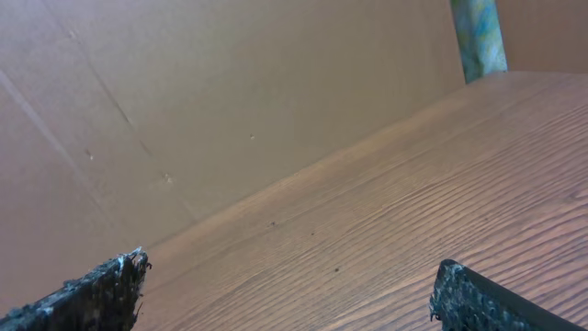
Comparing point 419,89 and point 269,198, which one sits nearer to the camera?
point 269,198

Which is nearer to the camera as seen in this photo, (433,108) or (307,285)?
(307,285)

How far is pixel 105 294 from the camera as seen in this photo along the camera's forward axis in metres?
0.07

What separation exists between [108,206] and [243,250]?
32.8cm

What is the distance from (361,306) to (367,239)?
0.10 metres

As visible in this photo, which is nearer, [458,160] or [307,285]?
[307,285]

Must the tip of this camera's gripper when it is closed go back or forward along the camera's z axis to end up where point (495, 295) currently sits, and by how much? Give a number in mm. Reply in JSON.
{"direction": "back", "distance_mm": 25}

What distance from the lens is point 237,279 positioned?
0.41 meters

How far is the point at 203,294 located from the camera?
420 millimetres

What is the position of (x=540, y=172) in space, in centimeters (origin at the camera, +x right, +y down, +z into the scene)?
(28.6, 1.0, 33.9)

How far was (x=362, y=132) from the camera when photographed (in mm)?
646

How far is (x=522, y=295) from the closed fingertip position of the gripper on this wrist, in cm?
24.6

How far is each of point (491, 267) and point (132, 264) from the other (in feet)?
0.98

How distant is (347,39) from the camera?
58.2 centimetres

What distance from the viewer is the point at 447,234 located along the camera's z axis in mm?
323

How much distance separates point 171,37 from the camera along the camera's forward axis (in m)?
0.53

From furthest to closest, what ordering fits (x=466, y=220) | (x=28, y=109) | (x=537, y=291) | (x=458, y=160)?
(x=28, y=109), (x=458, y=160), (x=466, y=220), (x=537, y=291)

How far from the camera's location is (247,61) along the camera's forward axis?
1.855 feet

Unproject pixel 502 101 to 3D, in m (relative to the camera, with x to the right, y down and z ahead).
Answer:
(0.369, -0.109, 0.518)

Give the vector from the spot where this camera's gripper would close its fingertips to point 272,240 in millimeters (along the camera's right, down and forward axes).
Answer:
(-29, 83, 366)

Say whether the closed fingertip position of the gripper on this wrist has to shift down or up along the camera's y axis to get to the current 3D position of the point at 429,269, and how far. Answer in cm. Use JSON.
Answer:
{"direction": "down", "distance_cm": 7.1}

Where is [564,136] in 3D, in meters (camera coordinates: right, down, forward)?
(0.344, -0.035, 0.372)

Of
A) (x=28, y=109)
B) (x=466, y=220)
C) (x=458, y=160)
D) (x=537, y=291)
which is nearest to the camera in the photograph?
(x=537, y=291)

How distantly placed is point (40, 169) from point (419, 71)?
0.78 metres

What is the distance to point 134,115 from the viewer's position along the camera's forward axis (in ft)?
1.84

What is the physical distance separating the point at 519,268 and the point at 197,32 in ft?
1.86

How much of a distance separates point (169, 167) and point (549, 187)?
1.957 feet
